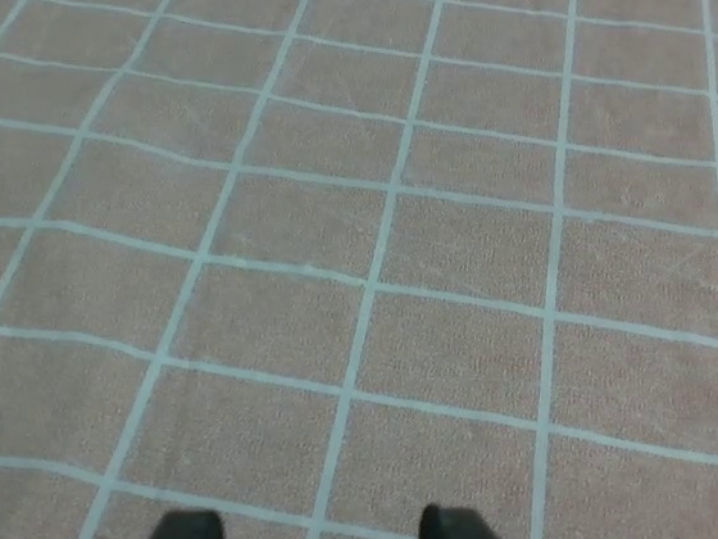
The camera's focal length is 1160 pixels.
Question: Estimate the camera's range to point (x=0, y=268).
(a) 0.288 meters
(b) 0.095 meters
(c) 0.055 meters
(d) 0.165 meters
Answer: (a) 0.288 meters

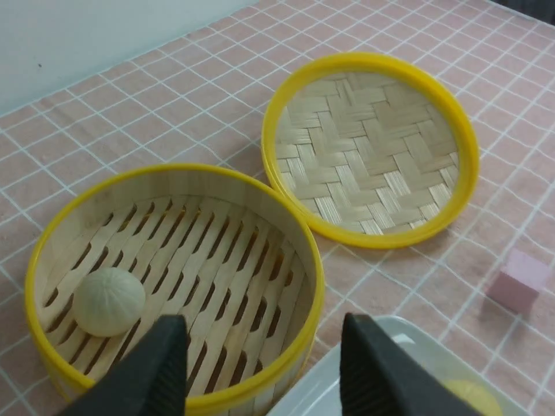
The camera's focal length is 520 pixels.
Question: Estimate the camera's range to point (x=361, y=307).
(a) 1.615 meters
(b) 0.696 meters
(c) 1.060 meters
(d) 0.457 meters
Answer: (d) 0.457 meters

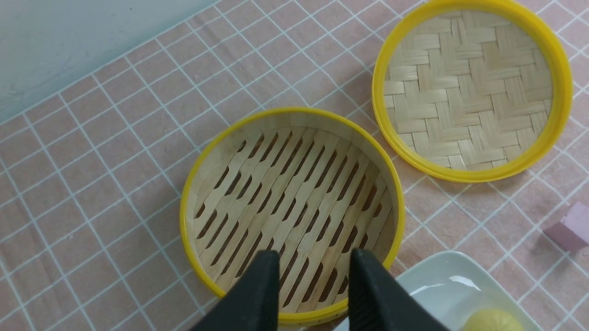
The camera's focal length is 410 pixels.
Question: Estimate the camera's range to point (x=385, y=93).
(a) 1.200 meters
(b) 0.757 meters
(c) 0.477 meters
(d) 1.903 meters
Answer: (c) 0.477 meters

